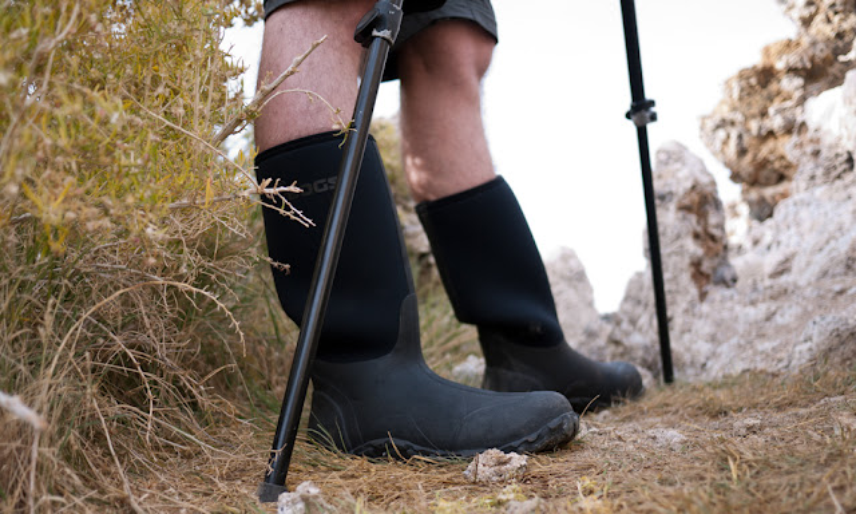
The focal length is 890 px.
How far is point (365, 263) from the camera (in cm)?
107.6
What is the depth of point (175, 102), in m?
0.97
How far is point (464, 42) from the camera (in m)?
1.34
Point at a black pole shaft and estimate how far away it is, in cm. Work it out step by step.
Location: (323, 275)
Endpoints: (270, 499), (399, 2)
Size in pixels = sqrt((399 - 270)^2 + (499 - 2)^2) = 513 px
Real size ≈ 52.3 cm
Depth = focal length * real size / size in pixels = 890 * 52.3 / 513 = 90.7 cm
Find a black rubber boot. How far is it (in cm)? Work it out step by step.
Location: (384, 331)
Endpoints: (266, 151), (467, 454)
Size in pixels = sqrt((467 - 266)^2 + (454 - 151)^2) = 364 px
Real size ≈ 43.7 cm
Depth = focal length * real size / size in pixels = 890 * 43.7 / 364 = 106.8 cm
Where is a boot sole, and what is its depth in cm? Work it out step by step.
Location: (520, 445)
Endpoints: (352, 453), (574, 434)
Size in pixels = sqrt((574 - 352)^2 + (453 - 434)^2) = 223 px
Real size ≈ 26.1 cm
Depth = focal length * real size / size in pixels = 890 * 26.1 / 223 = 104.2 cm
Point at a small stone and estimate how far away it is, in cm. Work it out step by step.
Location: (495, 467)
Endpoints: (464, 471), (526, 462)
Size in pixels = sqrt((526 - 464)^2 + (471 - 462)^2) = 63 px
Real size ≈ 6.7 cm
Depth = focal length * real size / size in pixels = 890 * 6.7 / 63 = 94.7 cm
